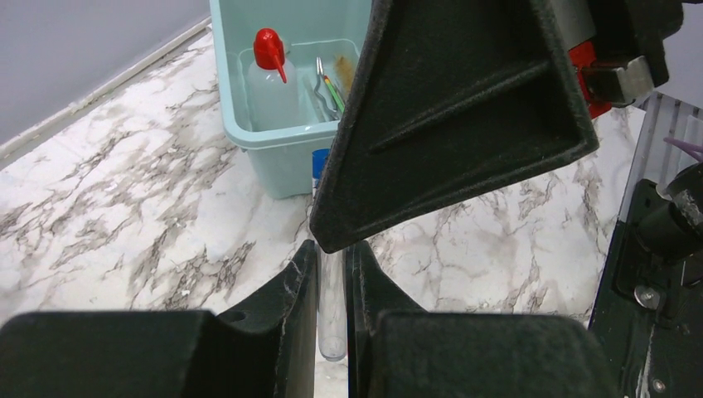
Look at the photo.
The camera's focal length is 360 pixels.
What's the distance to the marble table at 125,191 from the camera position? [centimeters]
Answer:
45.0 centimeters
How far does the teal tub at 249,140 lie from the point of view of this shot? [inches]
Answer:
12.7 inches
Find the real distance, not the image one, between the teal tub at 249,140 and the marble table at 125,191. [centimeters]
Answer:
23.7 centimeters
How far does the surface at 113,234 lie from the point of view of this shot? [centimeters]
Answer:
41.9 centimeters
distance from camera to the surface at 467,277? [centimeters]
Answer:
42.7 centimeters
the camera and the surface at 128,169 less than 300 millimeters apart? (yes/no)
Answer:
No
